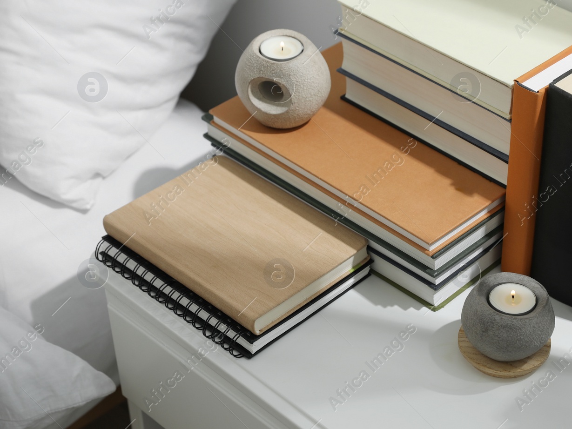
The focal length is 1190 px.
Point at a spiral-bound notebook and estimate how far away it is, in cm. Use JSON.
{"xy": [205, 309], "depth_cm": 95.3}
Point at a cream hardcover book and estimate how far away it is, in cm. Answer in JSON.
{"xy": [460, 29], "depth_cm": 99.2}
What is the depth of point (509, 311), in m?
0.894
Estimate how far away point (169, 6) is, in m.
1.185
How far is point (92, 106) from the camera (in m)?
1.158
